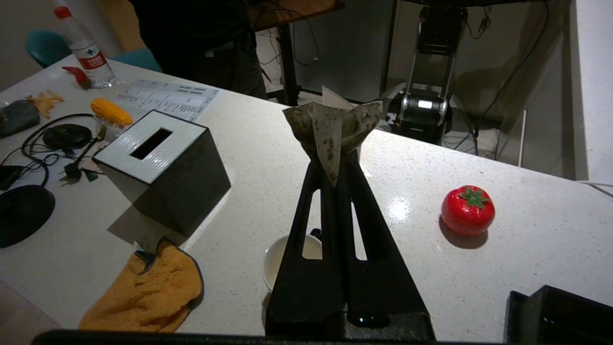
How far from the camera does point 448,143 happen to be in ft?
4.999

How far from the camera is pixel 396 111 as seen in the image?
157.6 cm

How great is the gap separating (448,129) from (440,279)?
1.225 metres

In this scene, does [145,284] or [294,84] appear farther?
[294,84]

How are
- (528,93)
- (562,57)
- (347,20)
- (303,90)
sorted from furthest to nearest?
1. (303,90)
2. (347,20)
3. (528,93)
4. (562,57)

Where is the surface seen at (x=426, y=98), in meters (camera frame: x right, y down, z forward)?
(0.524, -0.337, 1.337)

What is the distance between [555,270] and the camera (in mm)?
451

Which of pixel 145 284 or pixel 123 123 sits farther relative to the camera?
pixel 123 123

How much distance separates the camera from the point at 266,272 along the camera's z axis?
0.404m

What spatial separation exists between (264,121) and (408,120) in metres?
0.860

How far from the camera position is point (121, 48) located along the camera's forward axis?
7.151ft

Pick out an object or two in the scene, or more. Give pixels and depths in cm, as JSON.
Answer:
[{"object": "tea bag", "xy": [332, 132], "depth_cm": 11.3}]

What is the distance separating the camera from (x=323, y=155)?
4.44 inches

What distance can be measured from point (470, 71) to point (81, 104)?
5.938 feet

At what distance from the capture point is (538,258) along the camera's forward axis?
1.530 ft

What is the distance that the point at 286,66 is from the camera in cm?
167.4

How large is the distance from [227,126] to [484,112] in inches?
64.34

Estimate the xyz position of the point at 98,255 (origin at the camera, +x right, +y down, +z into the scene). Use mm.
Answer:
(-370, 142, 542)
